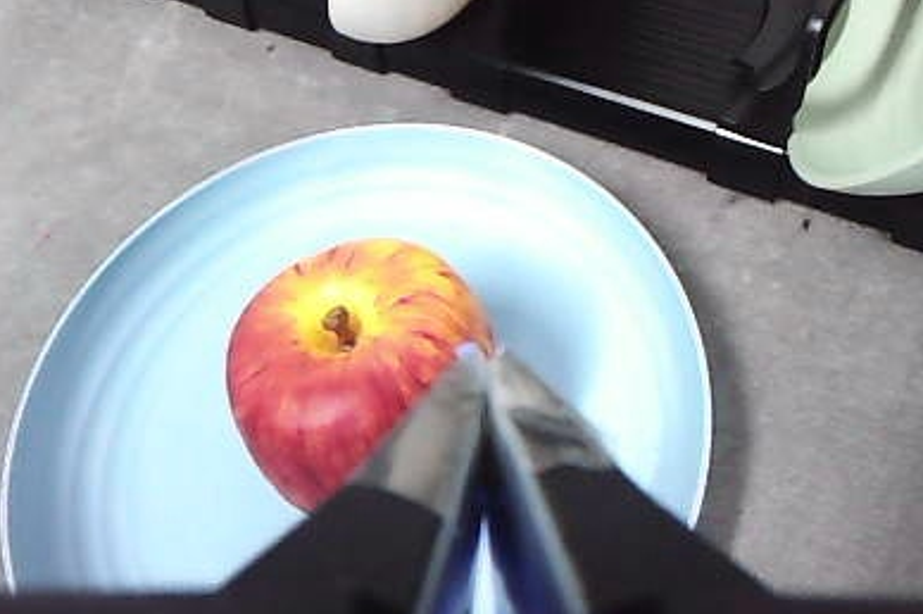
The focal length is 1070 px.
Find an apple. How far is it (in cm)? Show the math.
Pixel: (355, 329)
Opposite edges: (243, 439), (443, 260)
Size in the image = √((443 - 243)² + (439 - 260)²) = 268 px
Real size ≈ 6.5 cm
Depth = focal length · real size / size in the image = 1070 · 6.5 / 268 = 26.0 cm
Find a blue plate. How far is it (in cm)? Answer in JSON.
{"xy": [132, 484], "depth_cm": 31.7}
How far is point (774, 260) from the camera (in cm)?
33.8
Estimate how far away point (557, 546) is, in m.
0.087
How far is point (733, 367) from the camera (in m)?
0.319
